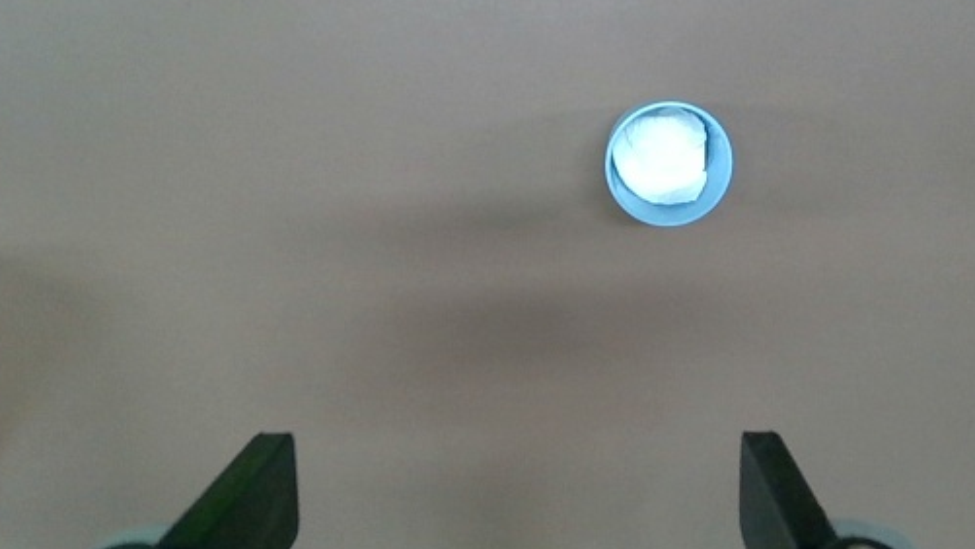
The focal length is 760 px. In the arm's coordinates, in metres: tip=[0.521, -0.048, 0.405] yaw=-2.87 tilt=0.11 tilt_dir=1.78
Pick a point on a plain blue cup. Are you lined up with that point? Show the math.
Plain blue cup: pixel (721, 160)
Going straight down, the gripper lands at: (558, 139)
Error right in the image ≈ 0.112 m
Error up in the image ≈ -0.007 m
Image right, in the arm's axes = (cos(yaw), sin(yaw)) = (cos(-2.87), sin(-2.87)) = (-0.963, -0.268)
Image up, in the arm's axes = (-sin(yaw), cos(yaw)) = (0.268, -0.963)
Move = error right · image right + error up · image up = 0.112 · (-0.963, -0.268) + (-0.007) · (0.268, -0.963) = (-0.110, -0.023) m
Goal = tip + move = (0.521, -0.048) + (-0.110, -0.023) = (0.411, -0.071) m
Distance to move = √((-0.110)² + (-0.023)²) = 0.112 m
Lined up (within 0.02 m)? 0.112 ≥ 0.02, so no
